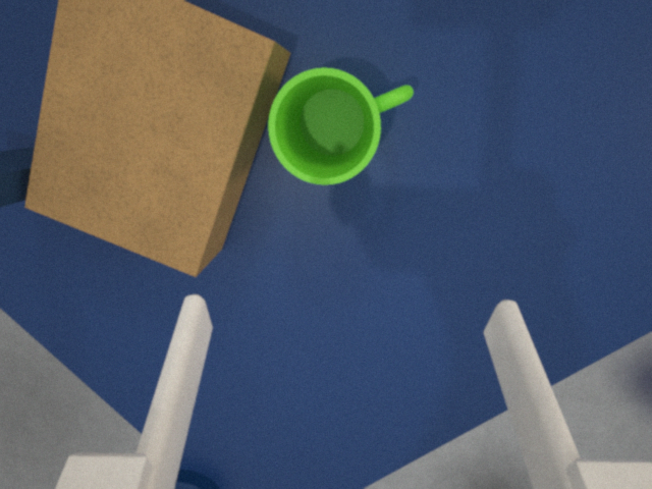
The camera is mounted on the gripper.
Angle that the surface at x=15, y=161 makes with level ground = 90 deg
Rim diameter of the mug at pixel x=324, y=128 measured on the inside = 2.5 inches
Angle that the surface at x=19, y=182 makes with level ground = 90 deg
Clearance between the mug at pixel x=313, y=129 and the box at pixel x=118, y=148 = 0.7 inches
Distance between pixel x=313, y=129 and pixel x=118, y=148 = 5.8 inches
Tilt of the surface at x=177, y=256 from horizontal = 0 deg
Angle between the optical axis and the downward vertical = 19 deg
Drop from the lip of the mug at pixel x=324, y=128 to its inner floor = 3.1 inches
